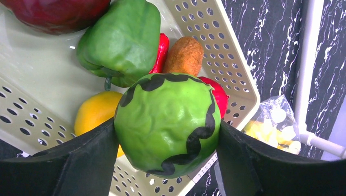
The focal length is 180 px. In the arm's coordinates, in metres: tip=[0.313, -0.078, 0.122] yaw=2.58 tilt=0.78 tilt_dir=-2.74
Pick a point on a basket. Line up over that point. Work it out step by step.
Basket: pixel (228, 53)
Where the gripper would land: (166, 120)
Error right in the image ≈ 0.104 m
Error up in the image ≈ 0.055 m
Image right, in the arm's axes = (cos(yaw), sin(yaw)) = (cos(2.58), sin(2.58)) = (-0.846, 0.533)
Image up, in the arm's axes = (-sin(yaw), cos(yaw)) = (-0.533, -0.846)
Move = error right × image right + error up × image up = 0.104 × (-0.846, 0.533) + 0.055 × (-0.533, -0.846) = (-0.117, 0.009) m
Goal = tip + move = (0.313, -0.078) + (-0.117, 0.009) = (0.196, -0.069) m
Distance to move = √((-0.117)² + 0.009²) = 0.117 m
Lined up before moving (within 0.02 m)? 0.117 ≥ 0.02, so no
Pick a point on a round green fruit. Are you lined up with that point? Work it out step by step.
Round green fruit: pixel (163, 102)
Where the gripper would land: (166, 120)
Error right in the image ≈ -0.023 m
Error up in the image ≈ 0.028 m
Image right, in the arm's axes = (cos(yaw), sin(yaw)) = (cos(2.58), sin(2.58)) = (-0.846, 0.533)
Image up, in the arm's axes = (-sin(yaw), cos(yaw)) = (-0.533, -0.846)
Move = error right × image right + error up × image up = -0.023 × (-0.846, 0.533) + 0.028 × (-0.533, -0.846) = (0.005, -0.036) m
Goal = tip + move = (0.313, -0.078) + (0.005, -0.036) = (0.318, -0.114) m
Distance to move = √(0.005² + (-0.036)²) = 0.036 m
Lined up (within 0.02 m)? 0.036 ≥ 0.02, so no
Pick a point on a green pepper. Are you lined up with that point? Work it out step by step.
Green pepper: pixel (123, 40)
Where the gripper would land: (166, 120)
Error right in the image ≈ -0.024 m
Error up in the image ≈ 0.066 m
Image right, in the arm's axes = (cos(yaw), sin(yaw)) = (cos(2.58), sin(2.58)) = (-0.846, 0.533)
Image up, in the arm's axes = (-sin(yaw), cos(yaw)) = (-0.533, -0.846)
Move = error right × image right + error up × image up = -0.024 × (-0.846, 0.533) + 0.066 × (-0.533, -0.846) = (-0.015, -0.069) m
Goal = tip + move = (0.313, -0.078) + (-0.015, -0.069) = (0.298, -0.147) m
Distance to move = √((-0.015)² + (-0.069)²) = 0.071 m
Lined up (within 0.02 m)? 0.071 ≥ 0.02, so no
